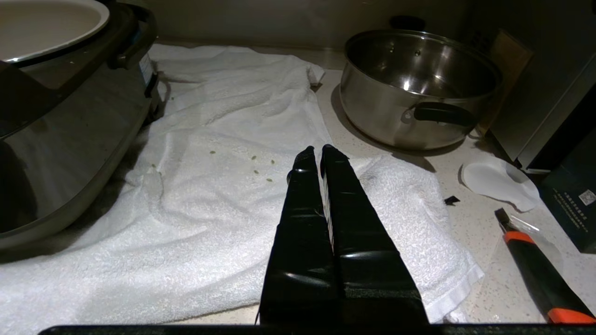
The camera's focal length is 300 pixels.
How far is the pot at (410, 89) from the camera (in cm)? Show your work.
True size ≈ 21.6 cm
Edge pixels: (341, 80), (489, 100)
Size in pixels = sqrt((489 - 341)^2 + (100 - 80)^2) = 149 px
Depth = focal length * true size / size in pixels = 300 * 21.6 / 149 = 43.5 cm
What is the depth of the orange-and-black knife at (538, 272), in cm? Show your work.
True size ≈ 3.4 cm
Edge pixels: (525, 283), (550, 263)
Size in pixels = sqrt((550 - 525)^2 + (283 - 263)^2) = 32 px
Depth = focal length * true size / size in pixels = 300 * 3.4 / 32 = 31.9 cm
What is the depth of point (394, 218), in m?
0.289
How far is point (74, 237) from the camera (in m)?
0.330
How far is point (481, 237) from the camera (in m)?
0.375
